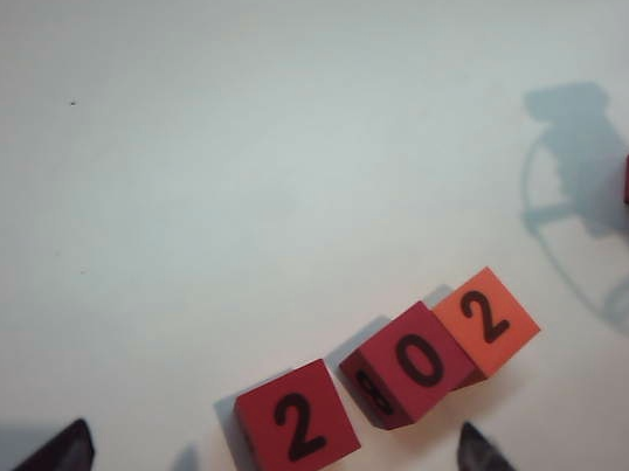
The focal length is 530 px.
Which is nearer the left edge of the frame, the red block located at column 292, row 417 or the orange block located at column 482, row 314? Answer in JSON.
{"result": "the red block"}
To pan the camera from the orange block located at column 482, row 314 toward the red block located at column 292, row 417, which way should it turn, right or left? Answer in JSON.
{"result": "left"}
